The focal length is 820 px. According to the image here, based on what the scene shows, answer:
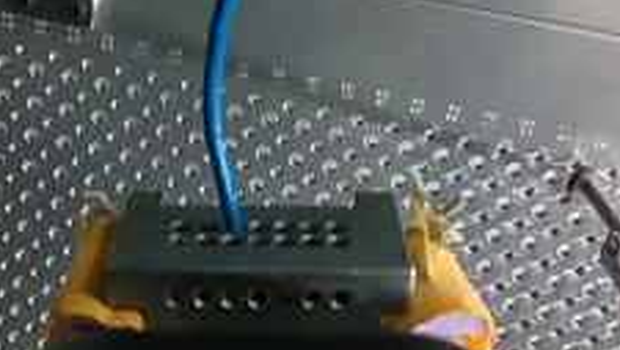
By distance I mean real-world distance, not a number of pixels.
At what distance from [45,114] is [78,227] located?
72mm

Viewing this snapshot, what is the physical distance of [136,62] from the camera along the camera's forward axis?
18.42 inches

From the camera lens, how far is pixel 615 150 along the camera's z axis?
46.1cm

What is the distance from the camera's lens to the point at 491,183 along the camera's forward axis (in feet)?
1.562

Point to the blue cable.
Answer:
(219,64)

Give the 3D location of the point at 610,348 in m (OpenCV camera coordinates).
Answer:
(0.175, 0.102, 0.494)

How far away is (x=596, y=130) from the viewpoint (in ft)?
1.507

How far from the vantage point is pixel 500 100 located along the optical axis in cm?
45.8

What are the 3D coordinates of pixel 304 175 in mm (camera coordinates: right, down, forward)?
(-3, 0, 479)

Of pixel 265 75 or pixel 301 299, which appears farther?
pixel 265 75

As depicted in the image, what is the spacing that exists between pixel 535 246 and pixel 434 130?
0.090 meters

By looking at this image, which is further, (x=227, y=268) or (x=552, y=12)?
(x=552, y=12)

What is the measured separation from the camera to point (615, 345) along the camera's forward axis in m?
0.493

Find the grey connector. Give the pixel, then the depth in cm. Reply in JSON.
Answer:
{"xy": [254, 271], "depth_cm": 11.6}

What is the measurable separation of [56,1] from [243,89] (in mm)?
115

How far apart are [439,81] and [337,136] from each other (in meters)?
0.064

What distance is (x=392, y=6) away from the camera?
0.447 meters

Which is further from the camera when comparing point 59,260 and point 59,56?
point 59,260

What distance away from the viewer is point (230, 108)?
1.550 feet
